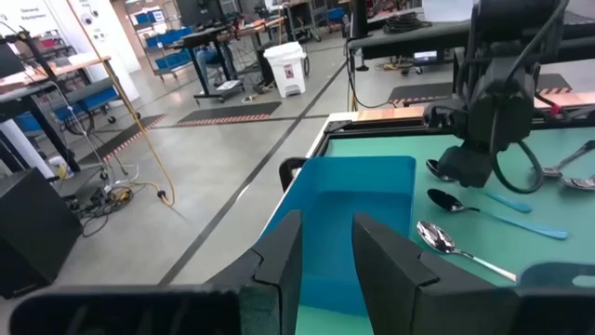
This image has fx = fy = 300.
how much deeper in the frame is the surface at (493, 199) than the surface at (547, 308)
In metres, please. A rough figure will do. Roughly 0.4 m
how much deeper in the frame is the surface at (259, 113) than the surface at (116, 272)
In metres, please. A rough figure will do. Roughly 1.8 m
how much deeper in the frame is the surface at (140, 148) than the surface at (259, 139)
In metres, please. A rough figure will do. Roughly 0.5 m
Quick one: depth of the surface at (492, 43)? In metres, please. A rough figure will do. Roughly 0.3 m
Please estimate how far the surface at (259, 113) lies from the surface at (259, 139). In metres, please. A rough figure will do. Roughly 0.7 m
